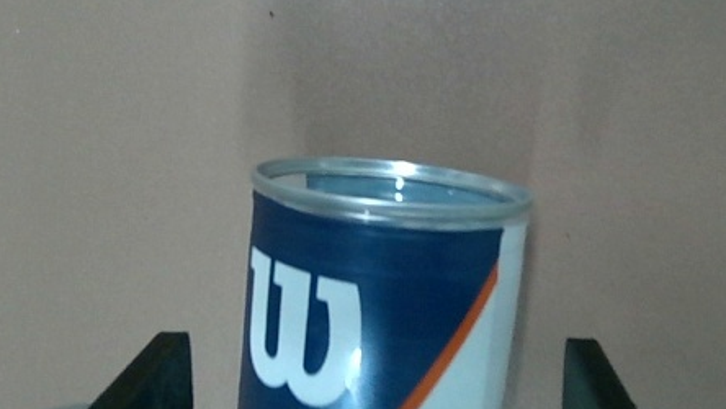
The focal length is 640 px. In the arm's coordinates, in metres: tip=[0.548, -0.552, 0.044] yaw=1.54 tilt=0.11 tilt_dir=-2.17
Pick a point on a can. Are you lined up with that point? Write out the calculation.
Can: at (386, 265)
Where the gripper would land: (379, 373)
Gap right in the image: about 0.005 m
Gap up in the image: about 0.034 m
Image right, in the arm's axes = (cos(yaw), sin(yaw)) = (cos(1.54), sin(1.54)) = (0.031, 1.000)
Image up, in the arm's axes = (-sin(yaw), cos(yaw)) = (-1.000, 0.031)
Move = gap right * image right + gap up * image up = 0.005 * (0.031, 1.000) + 0.034 * (-1.000, 0.031) = (-0.034, 0.006) m
New position = tip + move = (0.548, -0.552) + (-0.034, 0.006) = (0.514, -0.546) m
Length of the move = sqrt((-0.034)^2 + 0.006^2) = 0.035 m
Lined up (within 0.02 m)? 0.035 >= 0.02, so no
